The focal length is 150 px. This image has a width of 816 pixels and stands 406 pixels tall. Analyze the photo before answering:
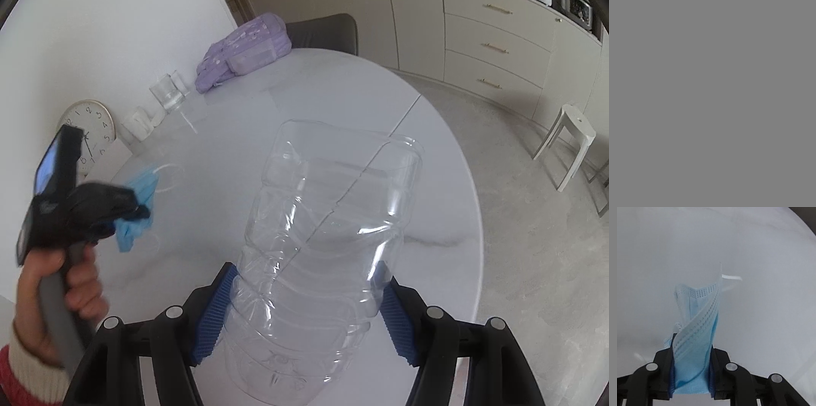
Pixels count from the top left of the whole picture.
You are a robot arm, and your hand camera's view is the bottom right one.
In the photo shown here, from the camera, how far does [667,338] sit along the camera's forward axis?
21.3cm

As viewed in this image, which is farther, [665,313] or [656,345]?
[665,313]

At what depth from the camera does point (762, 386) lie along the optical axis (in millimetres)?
71

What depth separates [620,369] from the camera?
178 millimetres

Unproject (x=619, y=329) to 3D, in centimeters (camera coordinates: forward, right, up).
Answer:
(19.9, -15.6, -3.9)

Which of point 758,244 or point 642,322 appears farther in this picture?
point 758,244

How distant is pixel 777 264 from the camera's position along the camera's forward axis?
12.45 inches

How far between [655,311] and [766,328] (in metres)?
0.194

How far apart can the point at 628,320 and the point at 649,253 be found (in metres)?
0.142

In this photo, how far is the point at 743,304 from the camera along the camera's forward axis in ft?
0.850

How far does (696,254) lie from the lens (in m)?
0.280

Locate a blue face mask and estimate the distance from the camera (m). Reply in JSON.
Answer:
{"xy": [696, 330], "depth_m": 0.088}

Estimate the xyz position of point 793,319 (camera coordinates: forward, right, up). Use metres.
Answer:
(0.271, 0.159, -0.026)

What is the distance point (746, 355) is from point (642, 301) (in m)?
0.194

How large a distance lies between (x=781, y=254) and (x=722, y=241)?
157 mm

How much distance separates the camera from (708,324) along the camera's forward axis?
9.2 cm

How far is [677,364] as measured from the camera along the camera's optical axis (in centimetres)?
8.4

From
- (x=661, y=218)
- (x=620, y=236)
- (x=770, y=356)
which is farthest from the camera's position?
(x=661, y=218)
